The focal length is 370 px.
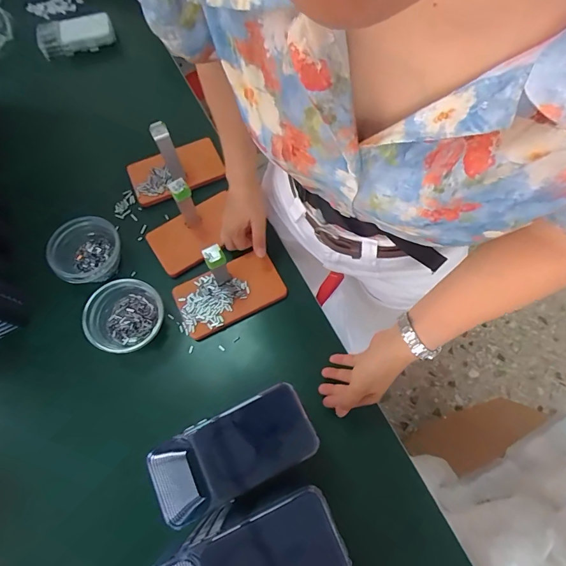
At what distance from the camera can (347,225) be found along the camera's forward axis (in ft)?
1.443

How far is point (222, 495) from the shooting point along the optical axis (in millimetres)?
358

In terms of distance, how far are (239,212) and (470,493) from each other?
0.659 m

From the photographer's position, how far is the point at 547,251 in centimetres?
34.4

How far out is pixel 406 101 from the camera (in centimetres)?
21.5

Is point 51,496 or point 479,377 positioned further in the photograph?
point 479,377

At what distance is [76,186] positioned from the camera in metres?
0.951

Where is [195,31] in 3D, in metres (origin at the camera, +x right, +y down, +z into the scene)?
(-0.060, -0.174, 0.258)

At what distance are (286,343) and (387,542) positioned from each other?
0.301 m

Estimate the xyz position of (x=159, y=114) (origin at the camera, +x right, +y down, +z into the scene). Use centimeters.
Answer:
(-34.3, -46.6, 103.2)

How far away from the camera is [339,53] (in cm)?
19.7

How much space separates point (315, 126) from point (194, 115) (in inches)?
40.85

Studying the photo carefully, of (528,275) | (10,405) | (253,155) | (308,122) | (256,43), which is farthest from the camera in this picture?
(10,405)

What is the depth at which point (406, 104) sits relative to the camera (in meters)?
0.217

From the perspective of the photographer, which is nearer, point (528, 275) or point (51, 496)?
point (528, 275)

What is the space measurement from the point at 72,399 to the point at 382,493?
51.9 cm

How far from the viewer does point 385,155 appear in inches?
9.38

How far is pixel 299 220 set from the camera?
1.608ft

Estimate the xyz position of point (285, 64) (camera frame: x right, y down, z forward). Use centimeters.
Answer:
(0.2, -13.1, 22.3)

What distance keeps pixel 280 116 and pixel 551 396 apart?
1.353 m

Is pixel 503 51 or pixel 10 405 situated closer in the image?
pixel 503 51

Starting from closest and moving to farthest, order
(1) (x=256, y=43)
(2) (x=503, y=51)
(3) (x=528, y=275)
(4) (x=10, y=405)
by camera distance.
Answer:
(2) (x=503, y=51) < (1) (x=256, y=43) < (3) (x=528, y=275) < (4) (x=10, y=405)

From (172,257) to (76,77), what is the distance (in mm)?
473
